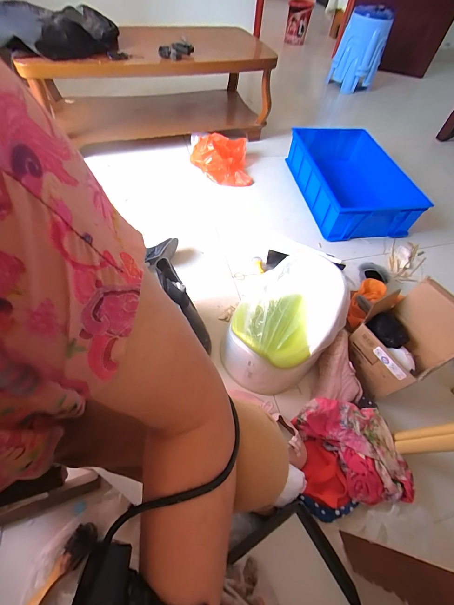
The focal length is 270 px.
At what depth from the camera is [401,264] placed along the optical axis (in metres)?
1.129

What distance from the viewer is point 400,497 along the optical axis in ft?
2.029

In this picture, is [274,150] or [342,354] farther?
[274,150]

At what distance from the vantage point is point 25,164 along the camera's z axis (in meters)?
0.094

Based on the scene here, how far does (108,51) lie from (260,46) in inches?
30.48

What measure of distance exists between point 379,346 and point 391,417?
0.784 ft

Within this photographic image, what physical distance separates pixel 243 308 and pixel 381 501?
55.2 centimetres

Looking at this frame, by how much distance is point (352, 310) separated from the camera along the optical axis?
0.847 m

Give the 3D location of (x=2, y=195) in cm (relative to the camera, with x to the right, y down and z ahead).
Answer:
(-7.6, -3.6, 9.1)

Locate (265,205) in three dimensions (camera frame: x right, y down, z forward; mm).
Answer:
(189, -479, 1339)

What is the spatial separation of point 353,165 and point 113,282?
168.0cm

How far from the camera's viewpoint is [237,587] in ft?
1.687

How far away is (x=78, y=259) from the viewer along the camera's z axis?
11.6 centimetres

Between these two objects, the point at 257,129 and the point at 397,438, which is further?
the point at 257,129

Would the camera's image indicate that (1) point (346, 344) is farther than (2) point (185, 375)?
Yes

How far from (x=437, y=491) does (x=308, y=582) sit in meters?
0.391

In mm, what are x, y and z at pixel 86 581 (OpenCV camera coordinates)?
(-89, 176, 172)

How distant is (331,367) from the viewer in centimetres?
73.1

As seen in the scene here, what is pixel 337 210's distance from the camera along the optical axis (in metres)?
1.065

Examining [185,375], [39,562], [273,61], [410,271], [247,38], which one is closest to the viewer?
[185,375]

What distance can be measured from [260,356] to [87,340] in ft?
1.838

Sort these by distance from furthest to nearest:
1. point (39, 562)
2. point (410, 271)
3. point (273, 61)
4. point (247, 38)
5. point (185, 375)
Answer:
point (247, 38), point (273, 61), point (410, 271), point (39, 562), point (185, 375)

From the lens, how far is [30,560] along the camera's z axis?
22.28 inches
